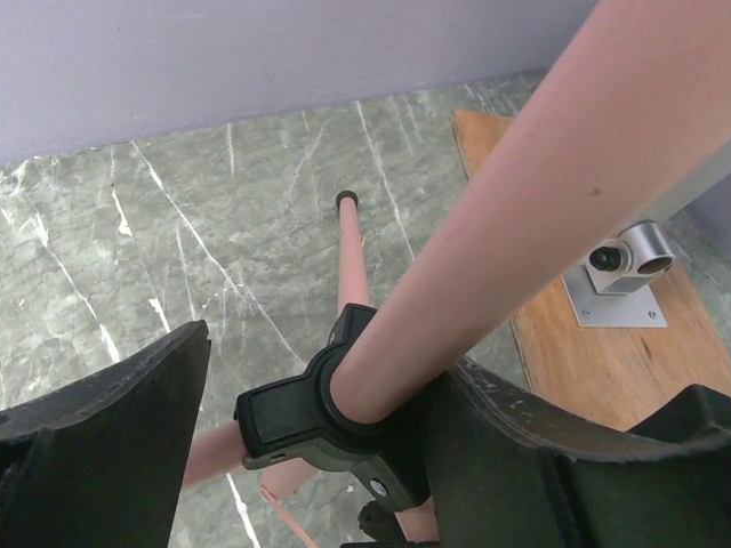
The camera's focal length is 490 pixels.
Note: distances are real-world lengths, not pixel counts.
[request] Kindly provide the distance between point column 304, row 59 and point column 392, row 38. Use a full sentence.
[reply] Point column 304, row 59 and point column 392, row 38 sit about 0.099 meters from each other.
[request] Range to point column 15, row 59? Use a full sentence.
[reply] The picture puts point column 15, row 59 at a depth of 0.324 meters.
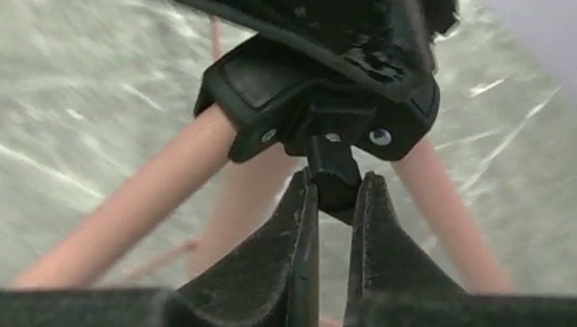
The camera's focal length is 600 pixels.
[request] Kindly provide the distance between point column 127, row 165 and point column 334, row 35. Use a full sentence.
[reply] Point column 127, row 165 and point column 334, row 35 sit about 0.253 meters from each other.
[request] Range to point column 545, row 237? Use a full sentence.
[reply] The picture puts point column 545, row 237 at a depth of 0.422 meters.
